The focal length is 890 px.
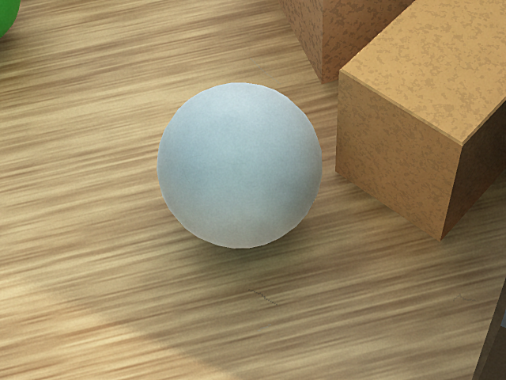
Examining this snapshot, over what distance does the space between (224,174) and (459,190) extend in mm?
95

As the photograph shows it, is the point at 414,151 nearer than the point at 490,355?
No

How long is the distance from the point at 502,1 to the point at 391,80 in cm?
6.1

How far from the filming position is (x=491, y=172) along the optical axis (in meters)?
0.374

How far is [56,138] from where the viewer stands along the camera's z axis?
1.362 ft

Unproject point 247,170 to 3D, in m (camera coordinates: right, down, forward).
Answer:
(-0.002, -0.007, 0.326)

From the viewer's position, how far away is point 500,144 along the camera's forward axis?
1.179 ft

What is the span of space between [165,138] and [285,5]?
0.132 meters

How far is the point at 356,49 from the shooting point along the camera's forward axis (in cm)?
41.2

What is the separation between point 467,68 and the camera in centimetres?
33.6

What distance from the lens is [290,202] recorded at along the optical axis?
13.26 inches

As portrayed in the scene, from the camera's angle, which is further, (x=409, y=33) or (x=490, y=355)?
(x=409, y=33)

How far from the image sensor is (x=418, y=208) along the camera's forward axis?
0.366m

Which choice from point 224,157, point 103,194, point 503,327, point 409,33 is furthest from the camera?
point 103,194

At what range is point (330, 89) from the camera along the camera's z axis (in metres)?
0.422

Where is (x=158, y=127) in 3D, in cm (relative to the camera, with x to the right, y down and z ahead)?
(-4.4, -2.9, 41.5)

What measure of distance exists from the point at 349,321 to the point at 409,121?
84 mm
